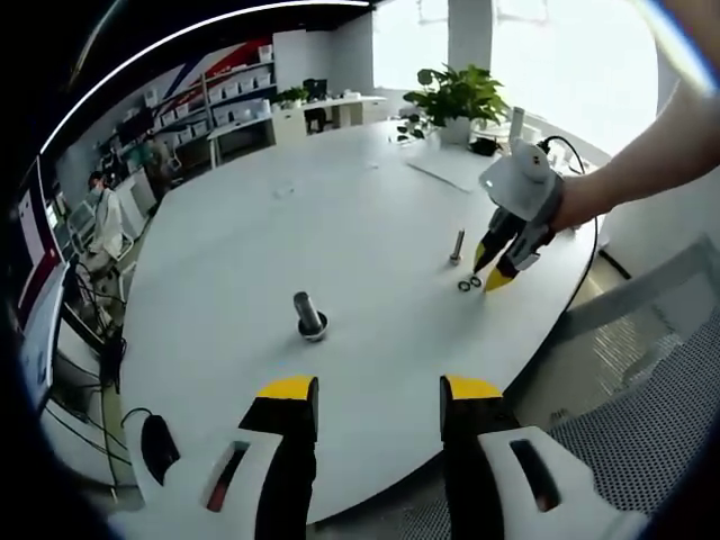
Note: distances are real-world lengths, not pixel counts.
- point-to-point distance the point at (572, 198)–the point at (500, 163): 9.5 cm
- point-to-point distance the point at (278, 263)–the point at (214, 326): 14.7 cm
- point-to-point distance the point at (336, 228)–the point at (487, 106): 83.0 cm
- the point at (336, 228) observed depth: 42.8 cm
